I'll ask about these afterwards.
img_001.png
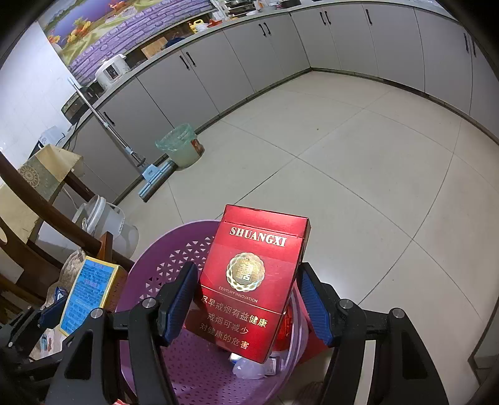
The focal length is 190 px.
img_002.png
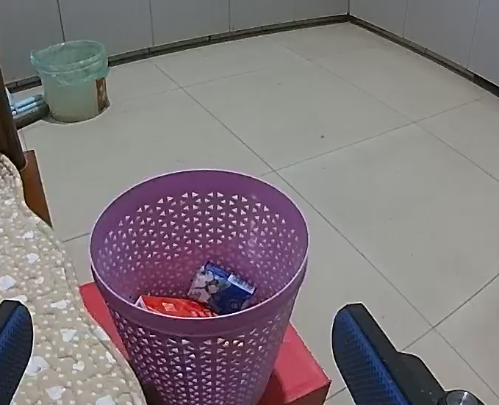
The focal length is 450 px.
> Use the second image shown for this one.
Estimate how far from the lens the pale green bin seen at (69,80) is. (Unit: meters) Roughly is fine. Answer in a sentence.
Along the camera's viewing axis, the pale green bin seen at (69,80) is 1.31 m out.
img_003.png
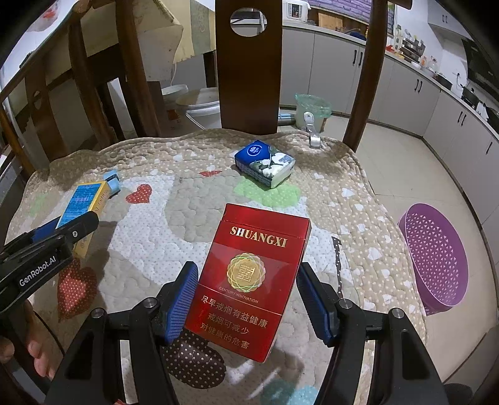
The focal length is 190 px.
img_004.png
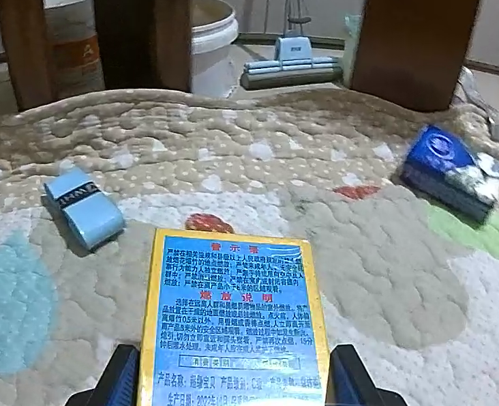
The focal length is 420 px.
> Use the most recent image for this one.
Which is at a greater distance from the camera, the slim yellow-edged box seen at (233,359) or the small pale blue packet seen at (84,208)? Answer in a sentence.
Between the slim yellow-edged box seen at (233,359) and the small pale blue packet seen at (84,208), the object deeper in the scene is the small pale blue packet.
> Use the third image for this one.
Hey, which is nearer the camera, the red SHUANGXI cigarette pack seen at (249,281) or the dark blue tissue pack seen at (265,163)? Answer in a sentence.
Comparing the red SHUANGXI cigarette pack seen at (249,281) with the dark blue tissue pack seen at (265,163), the nearer to the camera is the red SHUANGXI cigarette pack.
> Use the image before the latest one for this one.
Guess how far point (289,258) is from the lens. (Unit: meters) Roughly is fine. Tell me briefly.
Point (289,258) has a depth from the camera of 0.10 m.
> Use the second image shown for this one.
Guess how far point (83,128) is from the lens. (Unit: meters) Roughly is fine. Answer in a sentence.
Relative to the camera, point (83,128) sits at a depth of 1.39 m.
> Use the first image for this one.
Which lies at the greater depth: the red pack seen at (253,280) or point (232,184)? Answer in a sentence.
Of the red pack seen at (253,280) and point (232,184), the camera is farther from point (232,184).
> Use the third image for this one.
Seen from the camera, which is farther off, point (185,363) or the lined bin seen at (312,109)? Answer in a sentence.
Between point (185,363) and the lined bin seen at (312,109), the one lying at greater depth is the lined bin seen at (312,109).
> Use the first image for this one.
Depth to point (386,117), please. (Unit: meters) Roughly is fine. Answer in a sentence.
By my estimate, point (386,117) is 0.76 m from the camera.
